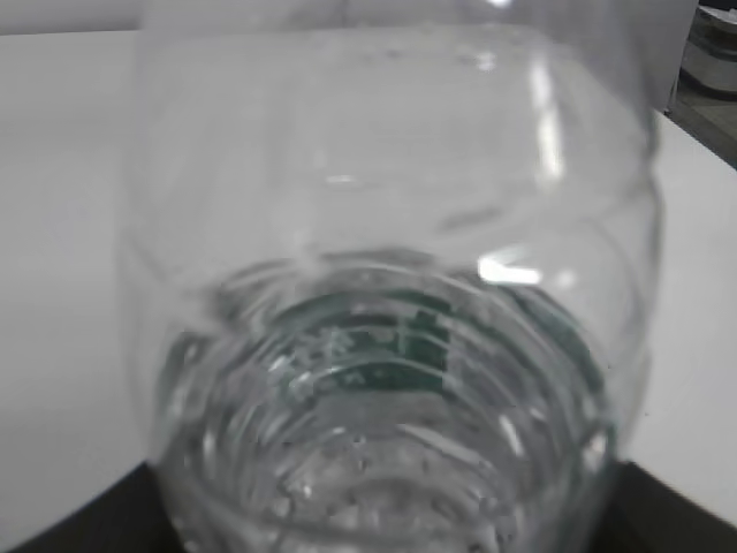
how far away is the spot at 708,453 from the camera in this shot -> 16.7 centimetres
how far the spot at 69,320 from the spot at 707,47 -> 165.1 centimetres
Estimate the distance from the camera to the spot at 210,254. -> 25.9 centimetres
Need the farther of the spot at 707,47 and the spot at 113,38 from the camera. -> the spot at 707,47
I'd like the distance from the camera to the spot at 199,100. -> 38.0 centimetres
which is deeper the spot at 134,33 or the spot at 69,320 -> the spot at 134,33
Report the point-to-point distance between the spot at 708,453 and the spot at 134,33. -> 52.6 centimetres
